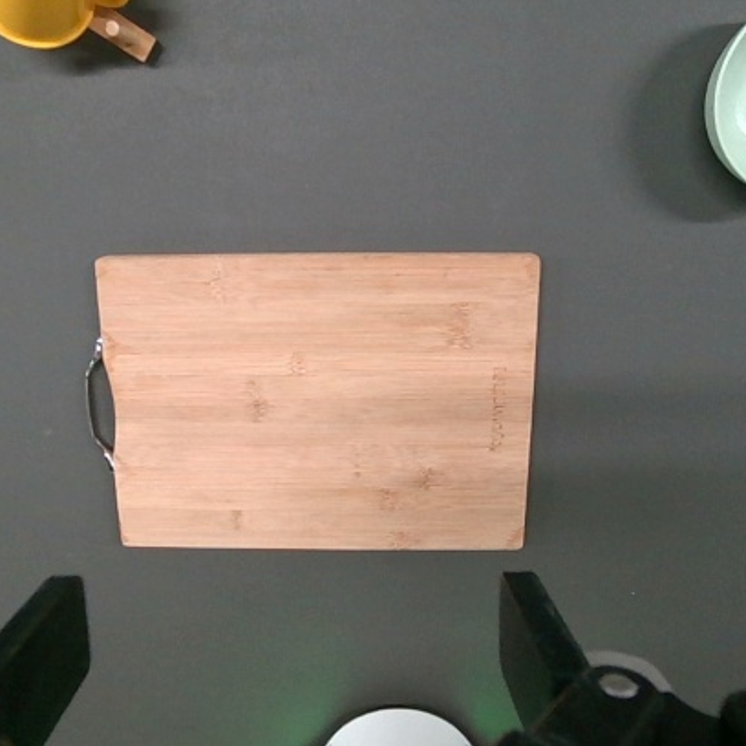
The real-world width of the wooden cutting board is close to 325 millimetres.
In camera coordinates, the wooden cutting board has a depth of 551 millimetres.
